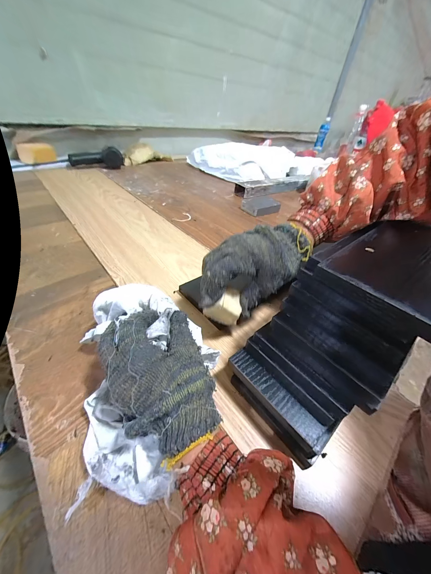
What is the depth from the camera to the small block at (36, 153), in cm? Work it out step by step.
Edge pixels: (17, 154), (56, 153)
True size across the view ≈ 14.7 cm
Size in pixels = sqrt((56 - 17)^2 + (154 - 153)^2) = 39 px
Focal length ≈ 220 px
Depth = focal length * true size / size in pixels = 220 * 14.7 / 39 = 82.9 cm
